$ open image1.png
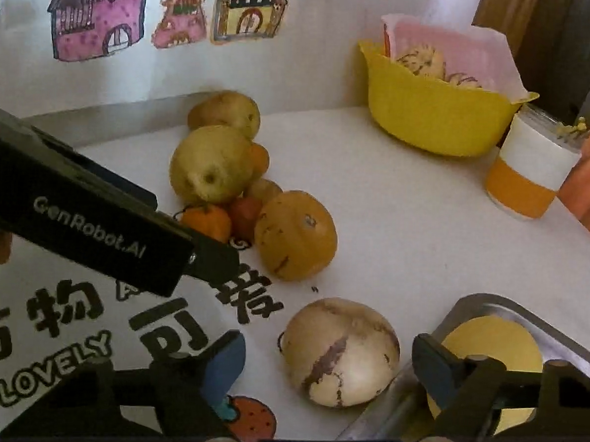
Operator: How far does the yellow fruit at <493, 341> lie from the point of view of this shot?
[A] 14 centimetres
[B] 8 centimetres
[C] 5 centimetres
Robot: [A] 14 centimetres
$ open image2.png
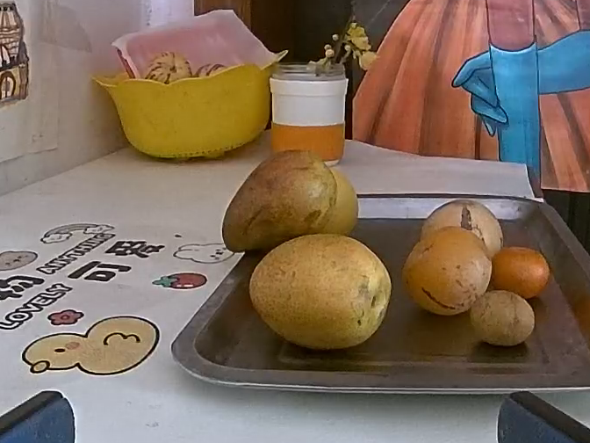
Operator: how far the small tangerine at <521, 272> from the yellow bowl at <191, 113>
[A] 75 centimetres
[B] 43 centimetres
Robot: [B] 43 centimetres
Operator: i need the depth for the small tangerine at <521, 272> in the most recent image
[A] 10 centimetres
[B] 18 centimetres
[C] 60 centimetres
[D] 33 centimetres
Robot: [D] 33 centimetres
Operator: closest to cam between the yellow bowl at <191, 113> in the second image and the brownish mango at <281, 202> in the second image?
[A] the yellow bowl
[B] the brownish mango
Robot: [B] the brownish mango
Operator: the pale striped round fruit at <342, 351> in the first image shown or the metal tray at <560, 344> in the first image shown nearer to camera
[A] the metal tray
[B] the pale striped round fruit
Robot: [B] the pale striped round fruit
